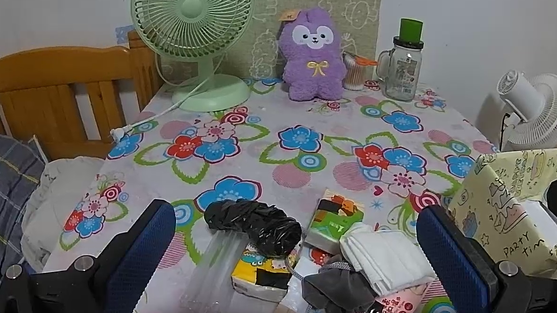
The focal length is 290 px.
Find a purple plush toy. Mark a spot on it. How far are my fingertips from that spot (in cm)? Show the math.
Where the fingertips would meet: pixel (294, 194), depth ≈ 13.1 cm
Purple plush toy: pixel (311, 41), depth ≈ 60.6 cm
Forward = object depth - fingertip depth = 60.6 - 13.1 = 47.5 cm
Right of the fingertips ≈ 3.5 cm
Down from the fingertips ≈ -20.0 cm
Straight-line distance = √(forward² + right² + down²) = √(47.5² + 3.5² + (-20.0)²) = 51.7 cm
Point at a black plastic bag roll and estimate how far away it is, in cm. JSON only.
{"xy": [271, 231], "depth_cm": 24.3}
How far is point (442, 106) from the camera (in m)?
0.633
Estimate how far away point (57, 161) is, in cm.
52.0
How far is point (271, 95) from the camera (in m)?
0.640
